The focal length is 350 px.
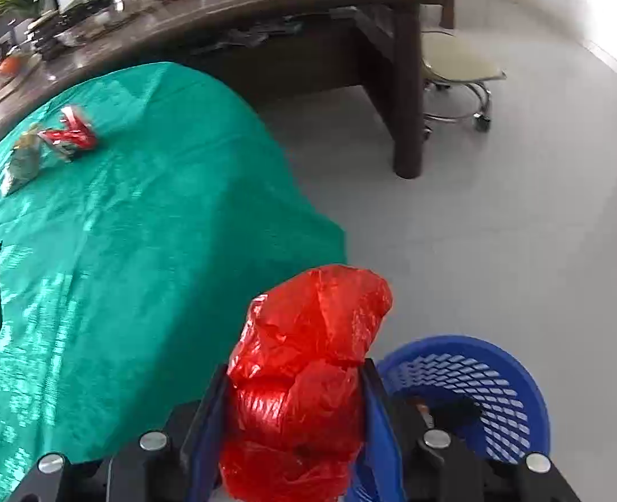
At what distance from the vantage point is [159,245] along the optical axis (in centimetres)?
22.4

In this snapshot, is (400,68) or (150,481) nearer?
(150,481)

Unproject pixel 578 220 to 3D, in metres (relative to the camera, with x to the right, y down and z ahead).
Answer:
(0.711, -0.103, 0.723)

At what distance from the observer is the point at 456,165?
852 mm

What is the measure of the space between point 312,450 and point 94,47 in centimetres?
78.5

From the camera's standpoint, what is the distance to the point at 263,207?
25.4 centimetres

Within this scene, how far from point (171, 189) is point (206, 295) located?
0.102 m

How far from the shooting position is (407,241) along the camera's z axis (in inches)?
29.23

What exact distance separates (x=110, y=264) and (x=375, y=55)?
29.71 inches

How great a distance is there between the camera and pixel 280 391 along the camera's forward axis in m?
0.093

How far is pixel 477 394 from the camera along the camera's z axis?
431mm

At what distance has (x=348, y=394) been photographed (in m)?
0.096

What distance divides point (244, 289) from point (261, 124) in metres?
0.184

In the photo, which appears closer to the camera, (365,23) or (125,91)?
(125,91)

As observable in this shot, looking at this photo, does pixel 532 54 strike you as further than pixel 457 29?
No

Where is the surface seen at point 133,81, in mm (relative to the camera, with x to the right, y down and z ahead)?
(-241, -248, 412)

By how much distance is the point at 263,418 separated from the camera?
9.0 cm

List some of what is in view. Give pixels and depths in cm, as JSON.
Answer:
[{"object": "red plastic bag", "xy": [310, 369], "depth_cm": 9.7}]
